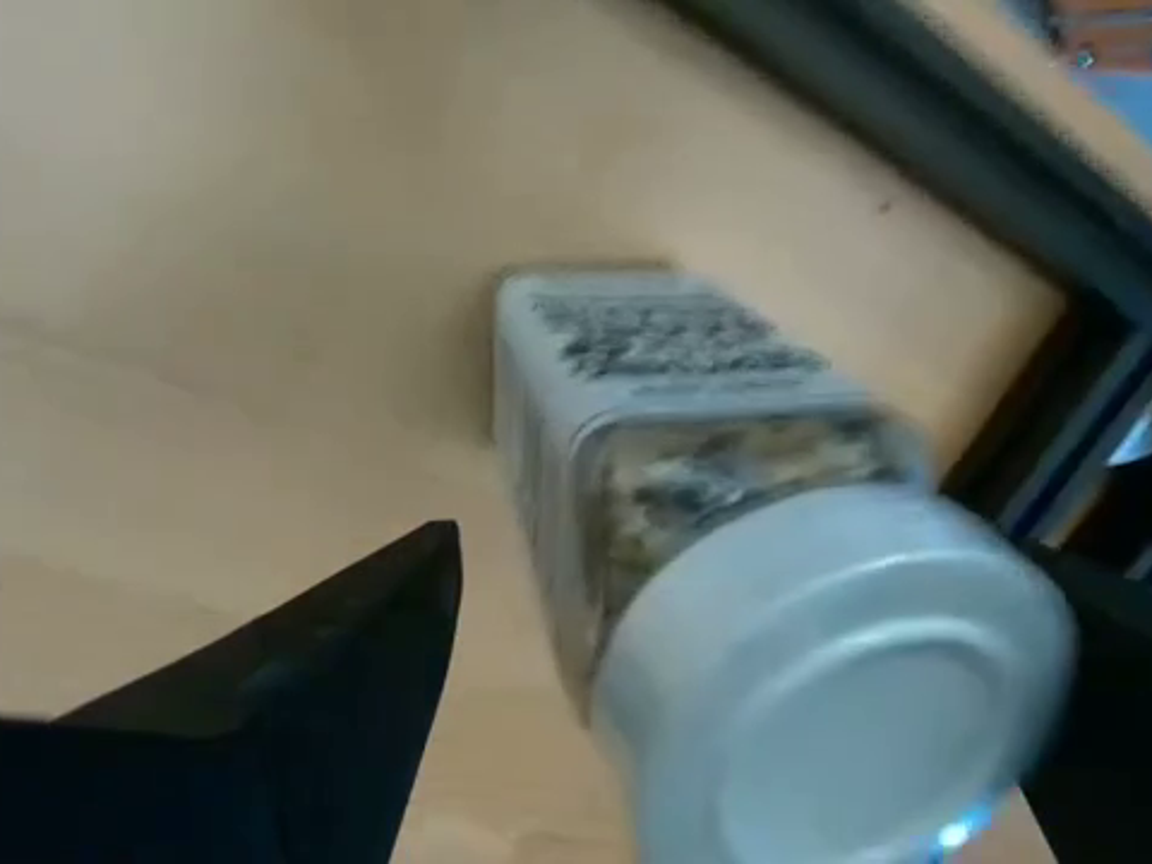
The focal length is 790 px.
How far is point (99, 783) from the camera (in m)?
0.04
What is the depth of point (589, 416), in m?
0.10
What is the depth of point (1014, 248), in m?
0.19
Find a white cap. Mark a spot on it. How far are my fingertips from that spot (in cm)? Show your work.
Where the fingertips would meet: at (695, 568), depth ≈ 10.9 cm
White cap: at (834, 675), depth ≈ 7.2 cm
Ahead = object depth − fingertip depth = 7.2 − 10.9 = -3.7 cm
Right of the fingertips ≈ 0.9 cm
Down from the fingertips ≈ 0.4 cm
Total distance = √(ahead² + right² + down²) = √((-3.7)² + 0.9² + 0.4²) = 3.8 cm
